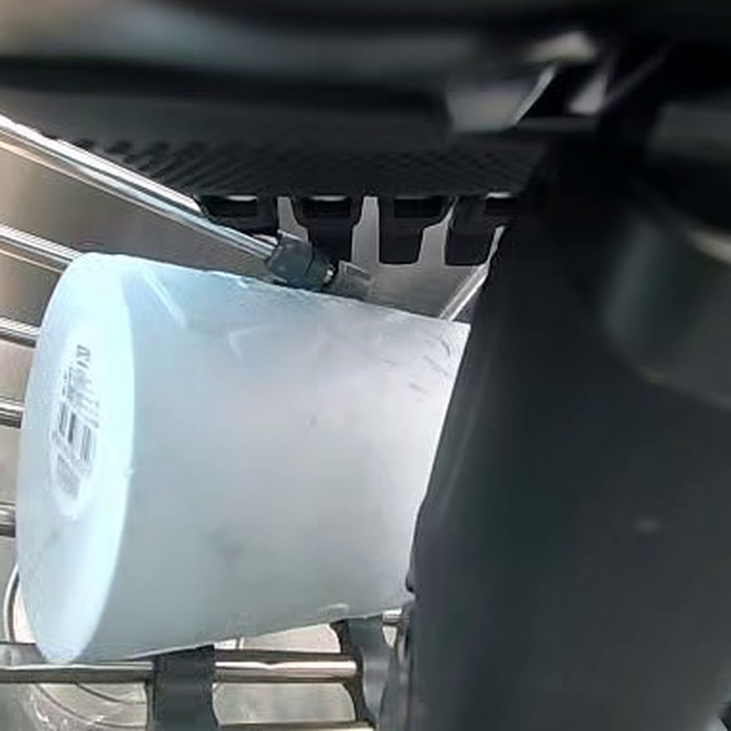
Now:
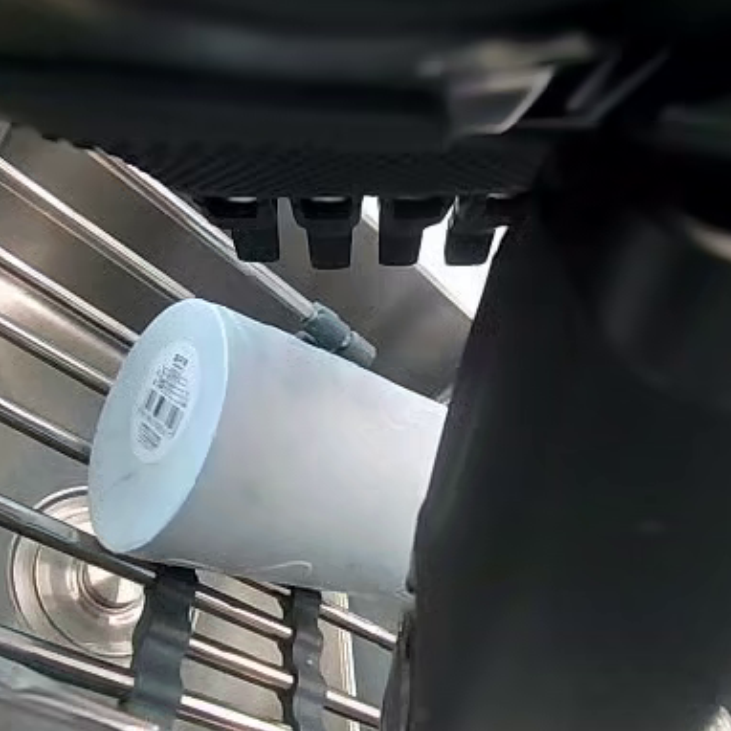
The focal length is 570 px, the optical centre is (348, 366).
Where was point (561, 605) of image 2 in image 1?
on the gripper
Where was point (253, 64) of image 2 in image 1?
on the gripper
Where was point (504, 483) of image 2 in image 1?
on the gripper
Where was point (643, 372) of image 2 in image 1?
on the gripper
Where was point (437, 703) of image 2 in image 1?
on the gripper
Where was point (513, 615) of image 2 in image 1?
on the gripper
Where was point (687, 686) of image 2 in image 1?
on the gripper
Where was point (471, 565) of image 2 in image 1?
on the gripper
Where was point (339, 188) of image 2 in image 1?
on the gripper
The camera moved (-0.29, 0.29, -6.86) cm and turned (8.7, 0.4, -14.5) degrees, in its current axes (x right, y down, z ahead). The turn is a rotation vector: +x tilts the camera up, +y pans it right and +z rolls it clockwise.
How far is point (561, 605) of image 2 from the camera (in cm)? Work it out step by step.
Same point in image 1: it moves with the camera, so can't triangulate
Depth ≈ 5.6 cm
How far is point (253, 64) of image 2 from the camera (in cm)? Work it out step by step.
Same point in image 1: it moves with the camera, so can't triangulate
Depth ≈ 4.5 cm
